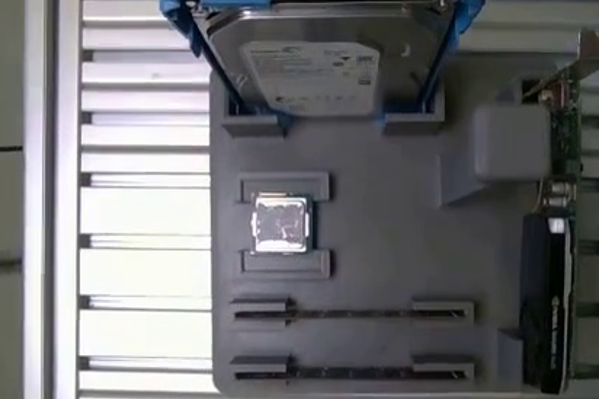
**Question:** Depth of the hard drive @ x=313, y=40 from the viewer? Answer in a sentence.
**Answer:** The camera depth at the hard drive @ x=313, y=40 is 0.233 m.

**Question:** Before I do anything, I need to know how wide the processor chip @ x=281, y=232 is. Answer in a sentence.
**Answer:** The processor chip @ x=281, y=232 is approximately 0.035 m in width.

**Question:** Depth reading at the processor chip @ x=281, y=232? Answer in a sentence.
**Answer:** The processor chip @ x=281, y=232 is at a depth of 0.346 m.

